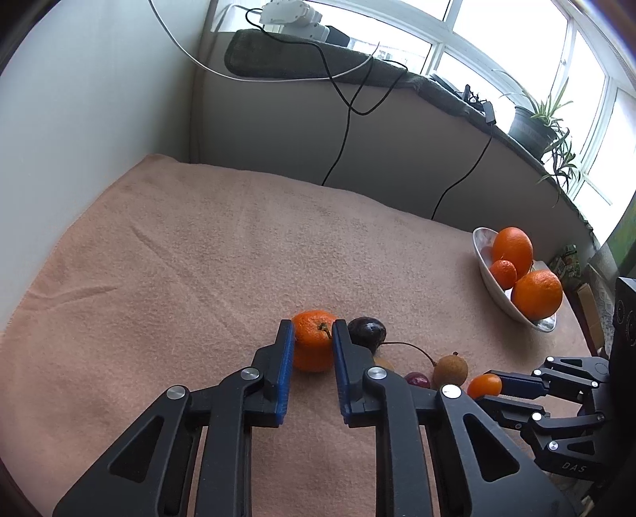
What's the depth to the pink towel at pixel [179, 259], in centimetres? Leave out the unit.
16.5
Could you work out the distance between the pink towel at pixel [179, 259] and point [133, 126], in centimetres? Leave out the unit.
19.8
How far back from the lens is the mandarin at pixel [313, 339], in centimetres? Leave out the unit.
12.2
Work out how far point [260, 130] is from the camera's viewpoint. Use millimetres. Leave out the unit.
367
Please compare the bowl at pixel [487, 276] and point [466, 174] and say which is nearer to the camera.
bowl at pixel [487, 276]
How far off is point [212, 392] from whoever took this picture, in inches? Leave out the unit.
2.7
